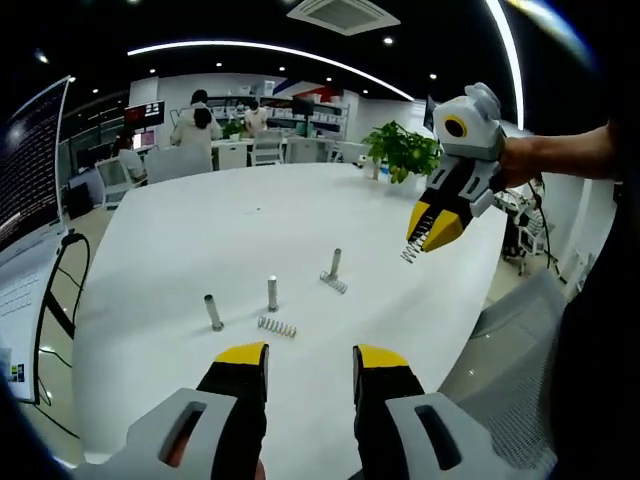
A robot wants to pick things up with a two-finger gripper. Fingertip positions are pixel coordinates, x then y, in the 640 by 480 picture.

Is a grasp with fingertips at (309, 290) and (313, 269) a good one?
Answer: No

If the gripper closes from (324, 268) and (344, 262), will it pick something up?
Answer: Yes

